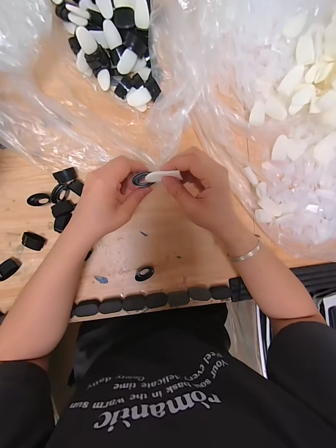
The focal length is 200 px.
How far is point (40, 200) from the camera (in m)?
0.322
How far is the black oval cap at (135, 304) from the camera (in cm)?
34.5
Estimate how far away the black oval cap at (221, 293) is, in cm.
36.1
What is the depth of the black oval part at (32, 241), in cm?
32.8
